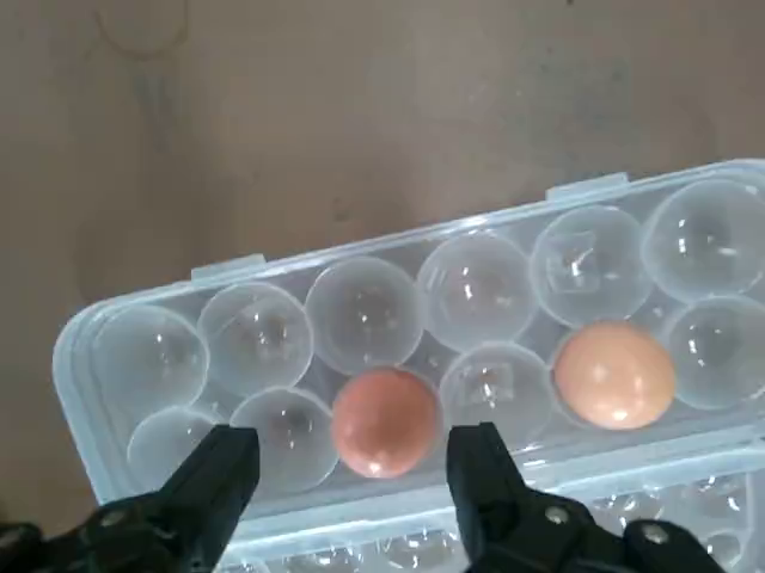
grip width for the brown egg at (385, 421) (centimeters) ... 5
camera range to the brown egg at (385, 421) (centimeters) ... 18
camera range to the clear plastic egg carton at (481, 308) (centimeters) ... 20
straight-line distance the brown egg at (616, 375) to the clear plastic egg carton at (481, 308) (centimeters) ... 6
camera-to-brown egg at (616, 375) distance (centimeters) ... 17
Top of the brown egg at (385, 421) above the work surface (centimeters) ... 5
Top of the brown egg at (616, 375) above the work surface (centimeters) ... 5
